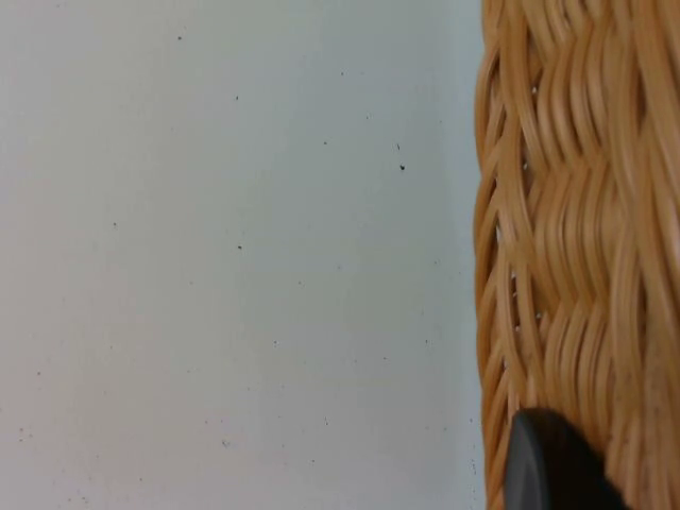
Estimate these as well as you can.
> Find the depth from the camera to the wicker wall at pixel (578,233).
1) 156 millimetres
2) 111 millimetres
2
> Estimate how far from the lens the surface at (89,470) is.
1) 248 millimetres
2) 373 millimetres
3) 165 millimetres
1
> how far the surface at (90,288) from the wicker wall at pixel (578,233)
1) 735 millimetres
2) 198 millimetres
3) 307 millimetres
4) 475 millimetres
2
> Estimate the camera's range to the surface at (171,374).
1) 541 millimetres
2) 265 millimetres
2
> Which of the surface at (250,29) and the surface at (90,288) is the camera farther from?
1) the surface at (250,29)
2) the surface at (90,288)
1
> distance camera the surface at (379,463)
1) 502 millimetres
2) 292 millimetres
2
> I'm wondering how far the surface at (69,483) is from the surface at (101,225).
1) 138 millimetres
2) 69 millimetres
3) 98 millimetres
3
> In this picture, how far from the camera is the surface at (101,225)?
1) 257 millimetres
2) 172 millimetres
1
